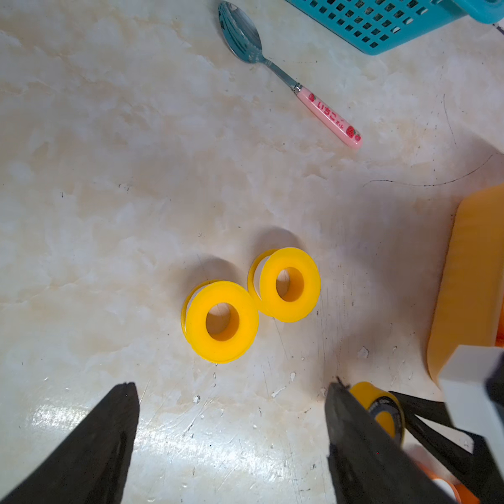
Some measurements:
the yellow spool located at (290, 307) forward offset from the fingertips along the gripper's pointing direction	12.0 cm
the yellow spool located at (290, 307) left/right from fingers	right by 5.4 cm
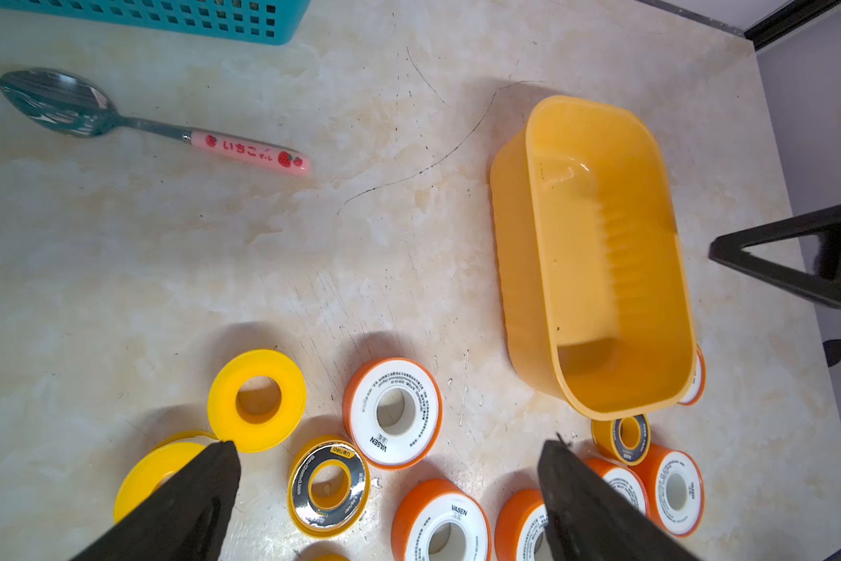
the orange spool located at (440, 510) forward offset from the fingertips along the gripper's pointing direction	7.4 cm
the orange spool located at (440, 510) left/right from fingers	right by 4.3 cm
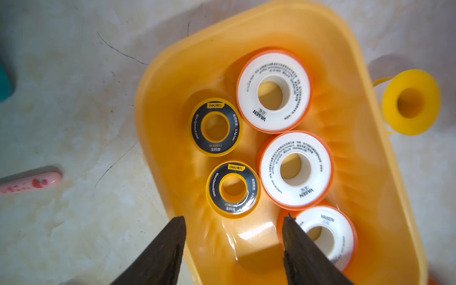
the smooth orange storage box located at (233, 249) forward offset from the fingertips along the gripper's pointing direction	4.2 cm
the plain yellow spool located at (410, 102) left/right from fingers	right by 17.2 cm
